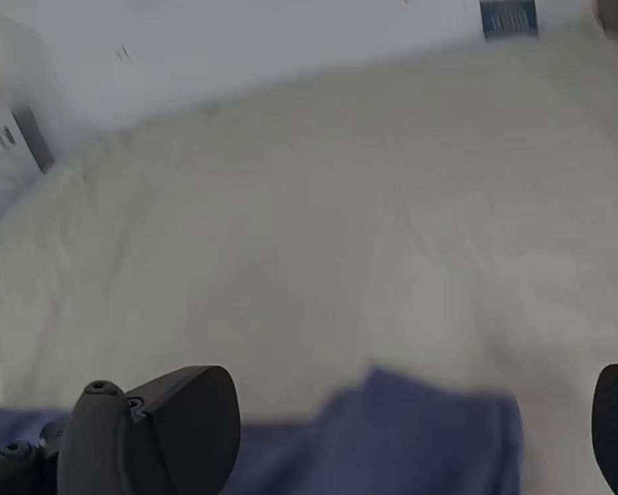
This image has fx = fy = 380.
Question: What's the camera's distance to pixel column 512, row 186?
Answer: 39 cm

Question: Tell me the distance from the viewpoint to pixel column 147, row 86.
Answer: 122 cm

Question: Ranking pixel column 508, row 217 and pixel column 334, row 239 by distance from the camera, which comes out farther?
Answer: pixel column 334, row 239

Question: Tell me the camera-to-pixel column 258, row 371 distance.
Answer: 35 cm

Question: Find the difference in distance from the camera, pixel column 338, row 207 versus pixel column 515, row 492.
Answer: 29 cm

